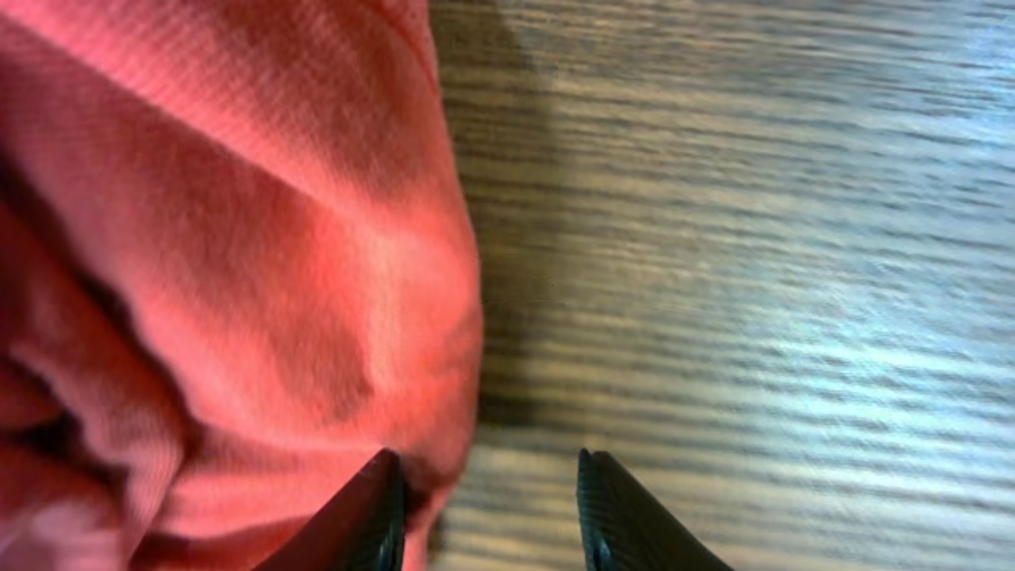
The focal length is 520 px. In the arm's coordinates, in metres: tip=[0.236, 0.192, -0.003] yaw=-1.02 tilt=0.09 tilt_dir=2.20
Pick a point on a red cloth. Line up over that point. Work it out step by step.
Red cloth: pixel (241, 268)
Spot straight below the gripper: (505, 441)
Error right in the picture ≈ -0.044 m
Error up in the picture ≈ 0.038 m
Picture right, in the arm's axes = (cos(yaw), sin(yaw)) = (cos(-1.02), sin(-1.02)) = (0.523, -0.852)
Picture up, in the arm's axes = (-sin(yaw), cos(yaw)) = (0.852, 0.523)
Move = error right * picture right + error up * picture up = -0.044 * (0.523, -0.852) + 0.038 * (0.852, 0.523) = (0.009, 0.057) m
Target = tip + move = (0.236, 0.192) + (0.009, 0.057) = (0.245, 0.249) m
Distance to move = sqrt(0.009^2 + 0.057^2) = 0.058 m
Lined up before the move (within 0.02 m)? 0.058 >= 0.02, so no
